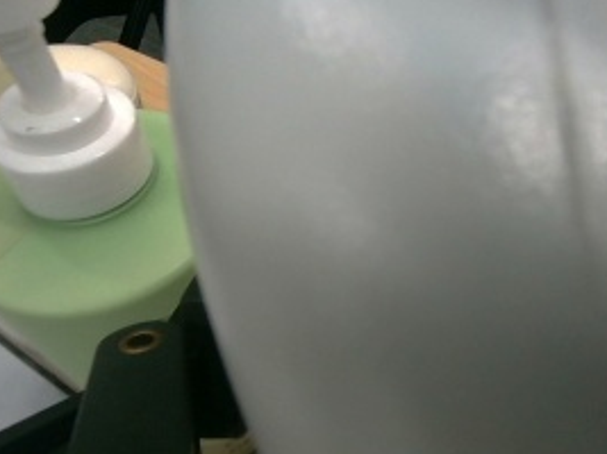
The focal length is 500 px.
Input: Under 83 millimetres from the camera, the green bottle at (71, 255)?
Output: no
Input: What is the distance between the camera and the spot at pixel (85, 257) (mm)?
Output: roughly 133 millimetres
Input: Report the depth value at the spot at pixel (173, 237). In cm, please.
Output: roughly 13.5 centimetres
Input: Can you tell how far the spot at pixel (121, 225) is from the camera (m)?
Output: roughly 0.137 metres
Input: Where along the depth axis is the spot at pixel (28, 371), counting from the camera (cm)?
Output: roughly 31.7 centimetres
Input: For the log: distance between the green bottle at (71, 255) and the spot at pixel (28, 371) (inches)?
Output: roughly 8.9 inches
